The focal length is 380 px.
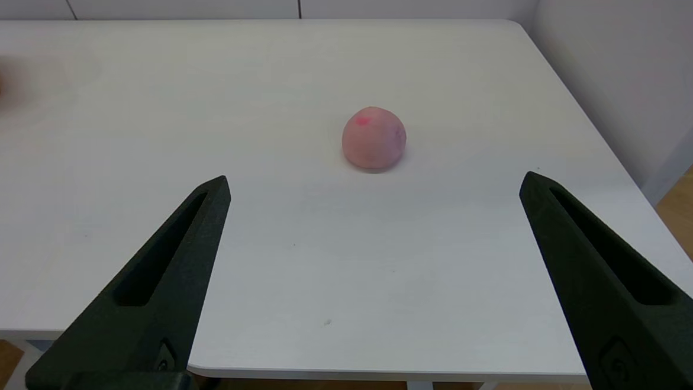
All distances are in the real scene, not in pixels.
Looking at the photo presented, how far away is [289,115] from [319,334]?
10.38 inches

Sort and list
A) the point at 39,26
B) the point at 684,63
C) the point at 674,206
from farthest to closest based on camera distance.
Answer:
the point at 674,206 > the point at 39,26 > the point at 684,63

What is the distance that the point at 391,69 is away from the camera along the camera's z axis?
0.51 metres

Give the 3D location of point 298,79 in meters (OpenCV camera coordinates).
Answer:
(-0.062, -0.149, 0.495)

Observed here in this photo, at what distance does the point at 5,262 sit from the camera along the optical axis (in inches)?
11.47

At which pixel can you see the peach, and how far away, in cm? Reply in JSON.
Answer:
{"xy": [373, 139], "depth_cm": 35.1}

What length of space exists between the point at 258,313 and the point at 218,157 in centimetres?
18.3

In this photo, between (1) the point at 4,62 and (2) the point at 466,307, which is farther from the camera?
(1) the point at 4,62

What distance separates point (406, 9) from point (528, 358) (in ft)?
1.85

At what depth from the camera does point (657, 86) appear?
15.24 inches

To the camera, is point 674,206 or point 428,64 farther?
point 674,206

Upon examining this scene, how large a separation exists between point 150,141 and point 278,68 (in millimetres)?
200

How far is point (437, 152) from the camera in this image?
1.268 ft

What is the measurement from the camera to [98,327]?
6.7 cm

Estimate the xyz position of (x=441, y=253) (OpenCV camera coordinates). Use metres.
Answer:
(0.074, 0.046, 0.298)

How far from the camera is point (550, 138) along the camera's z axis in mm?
403

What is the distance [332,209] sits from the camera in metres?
0.33

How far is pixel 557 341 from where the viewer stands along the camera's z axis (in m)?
0.25
